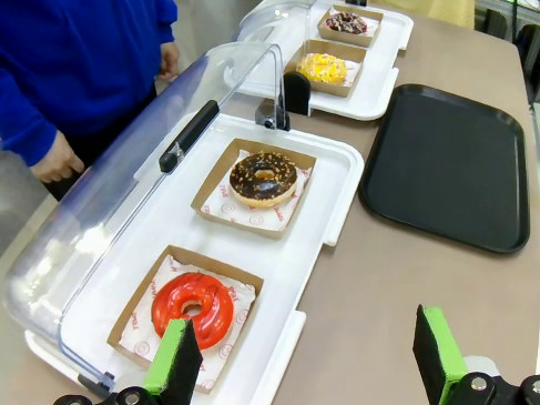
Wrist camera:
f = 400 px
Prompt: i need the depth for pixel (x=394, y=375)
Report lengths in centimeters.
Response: approx. 39.7 centimeters

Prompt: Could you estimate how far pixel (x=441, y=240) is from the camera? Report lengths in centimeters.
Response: approx. 51.1 centimeters

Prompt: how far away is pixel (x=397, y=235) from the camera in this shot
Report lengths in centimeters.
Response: approx. 51.9 centimeters

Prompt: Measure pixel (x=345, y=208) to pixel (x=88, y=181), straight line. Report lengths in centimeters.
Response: approx. 31.7 centimeters

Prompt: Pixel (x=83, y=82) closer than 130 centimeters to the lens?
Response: yes

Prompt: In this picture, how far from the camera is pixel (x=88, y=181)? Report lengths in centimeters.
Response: approx. 37.6 centimeters

